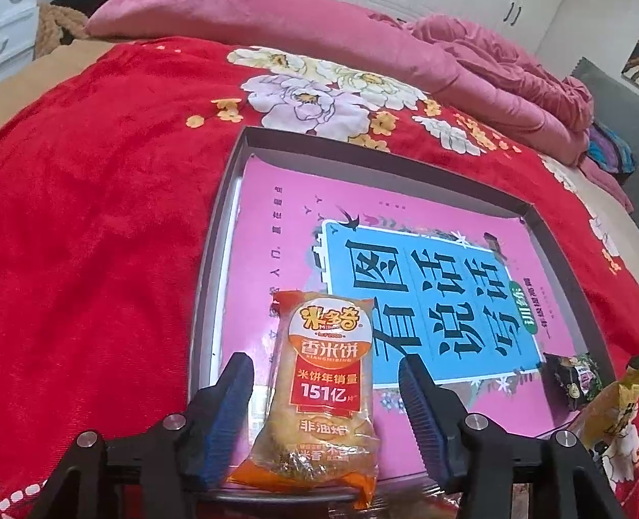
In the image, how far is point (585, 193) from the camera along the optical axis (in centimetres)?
66.2

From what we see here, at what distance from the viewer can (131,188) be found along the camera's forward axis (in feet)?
0.60

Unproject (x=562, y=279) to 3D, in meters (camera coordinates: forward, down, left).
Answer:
(0.243, 0.016, -0.238)

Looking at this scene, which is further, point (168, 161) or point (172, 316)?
point (168, 161)

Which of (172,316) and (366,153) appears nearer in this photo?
(172,316)

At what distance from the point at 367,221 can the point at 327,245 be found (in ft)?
0.15

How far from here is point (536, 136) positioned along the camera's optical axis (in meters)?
0.65

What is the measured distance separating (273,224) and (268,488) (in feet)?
0.50

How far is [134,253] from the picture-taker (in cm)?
15.5

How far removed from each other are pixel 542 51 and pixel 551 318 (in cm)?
302.8

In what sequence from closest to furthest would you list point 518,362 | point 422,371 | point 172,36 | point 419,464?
point 422,371 → point 419,464 → point 518,362 → point 172,36

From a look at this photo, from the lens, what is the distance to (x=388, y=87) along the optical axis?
0.44 m

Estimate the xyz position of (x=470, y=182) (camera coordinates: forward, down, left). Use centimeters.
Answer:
(27.2, -7.5, -14.3)

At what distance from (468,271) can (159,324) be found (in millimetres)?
214

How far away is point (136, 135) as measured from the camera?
21.7 cm

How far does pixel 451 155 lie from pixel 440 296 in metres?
0.21

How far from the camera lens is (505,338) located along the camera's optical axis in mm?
194

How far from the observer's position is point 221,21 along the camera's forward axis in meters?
0.42

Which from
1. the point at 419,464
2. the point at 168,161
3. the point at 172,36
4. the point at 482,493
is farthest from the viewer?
the point at 172,36

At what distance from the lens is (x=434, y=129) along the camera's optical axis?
34.5 cm

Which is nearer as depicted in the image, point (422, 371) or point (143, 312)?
point (422, 371)

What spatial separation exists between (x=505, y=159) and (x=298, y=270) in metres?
0.42

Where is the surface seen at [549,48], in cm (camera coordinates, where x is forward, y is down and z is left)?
(171.9, -187.5, -194.4)
